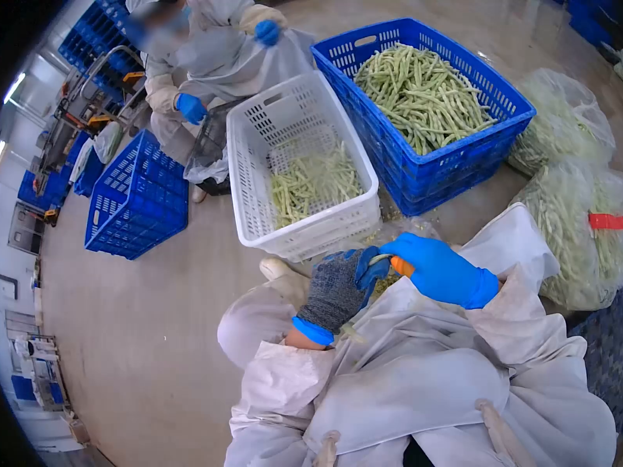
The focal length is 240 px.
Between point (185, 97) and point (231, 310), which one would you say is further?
point (185, 97)

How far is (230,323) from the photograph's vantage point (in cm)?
46.3

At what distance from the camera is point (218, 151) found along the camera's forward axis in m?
1.16

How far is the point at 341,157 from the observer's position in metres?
0.90

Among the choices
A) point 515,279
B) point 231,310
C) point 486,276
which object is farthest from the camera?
point 231,310

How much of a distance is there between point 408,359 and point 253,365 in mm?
212

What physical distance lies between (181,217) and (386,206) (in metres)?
1.06

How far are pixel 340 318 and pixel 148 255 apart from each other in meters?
1.39

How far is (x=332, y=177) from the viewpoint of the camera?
3.022 ft

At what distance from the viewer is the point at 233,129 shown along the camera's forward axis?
0.83 m

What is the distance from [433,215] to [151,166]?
1.39 meters

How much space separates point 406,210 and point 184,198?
3.886ft

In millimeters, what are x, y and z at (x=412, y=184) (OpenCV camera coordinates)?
(264, -134, 589)

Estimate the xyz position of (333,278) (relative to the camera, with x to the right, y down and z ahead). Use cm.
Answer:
(2.7, 5.6, 29.8)

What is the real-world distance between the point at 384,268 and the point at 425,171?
332mm

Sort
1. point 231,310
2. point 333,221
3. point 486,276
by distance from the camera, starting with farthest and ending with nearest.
point 333,221, point 231,310, point 486,276

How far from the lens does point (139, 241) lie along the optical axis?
3.623ft

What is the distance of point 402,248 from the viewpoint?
0.922 feet

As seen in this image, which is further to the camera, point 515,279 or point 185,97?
point 185,97

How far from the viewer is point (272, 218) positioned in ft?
3.08

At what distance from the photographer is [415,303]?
0.48 metres

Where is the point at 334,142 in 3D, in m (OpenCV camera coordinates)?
(0.094, -0.413, 1.030)

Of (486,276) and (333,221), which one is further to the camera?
(333,221)
